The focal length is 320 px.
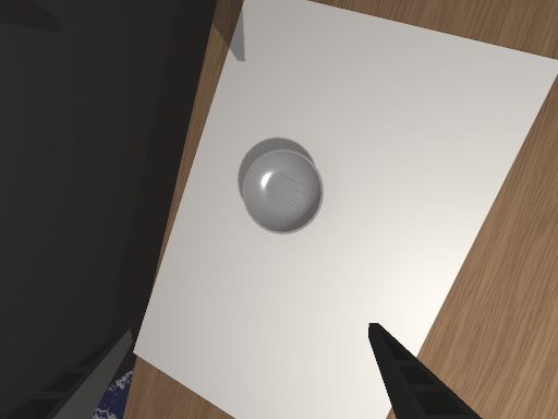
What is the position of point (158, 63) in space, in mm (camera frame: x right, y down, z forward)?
(-310, -375, 836)

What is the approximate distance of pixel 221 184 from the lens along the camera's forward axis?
458 millimetres

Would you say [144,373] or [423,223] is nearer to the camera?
[423,223]

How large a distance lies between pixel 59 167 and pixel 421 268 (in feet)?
2.305

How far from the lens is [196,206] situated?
47.3 centimetres

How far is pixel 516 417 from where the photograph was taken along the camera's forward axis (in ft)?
1.204

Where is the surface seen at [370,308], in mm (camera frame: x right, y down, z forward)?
(114, 124, 407)

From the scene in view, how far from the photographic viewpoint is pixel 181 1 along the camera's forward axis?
2.769ft

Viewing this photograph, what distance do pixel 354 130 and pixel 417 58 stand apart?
4.10 inches

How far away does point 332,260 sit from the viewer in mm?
417

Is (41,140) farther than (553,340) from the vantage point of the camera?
Yes

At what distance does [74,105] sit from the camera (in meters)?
0.660

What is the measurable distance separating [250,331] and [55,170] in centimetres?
52.8

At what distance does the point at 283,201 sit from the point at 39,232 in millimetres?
564

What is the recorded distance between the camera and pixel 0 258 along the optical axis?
61.6 centimetres

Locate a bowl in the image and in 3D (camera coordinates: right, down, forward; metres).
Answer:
(282, 191), at (0.005, -0.024, 0.427)

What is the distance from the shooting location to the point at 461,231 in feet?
1.213
